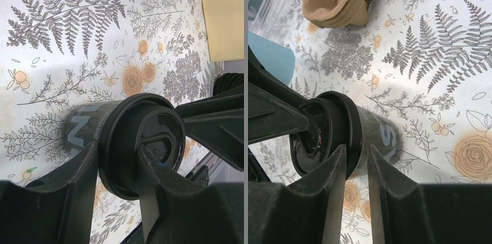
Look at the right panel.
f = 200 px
what's the side-to-side gap from the fingers to the cup @ 381,137
(Unit: m) Answer in JSON. Positive means right.

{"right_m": 0.023}

At what distance from the camera does the cup @ 381,137 appear (m)? Answer in JSON.

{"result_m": 0.191}

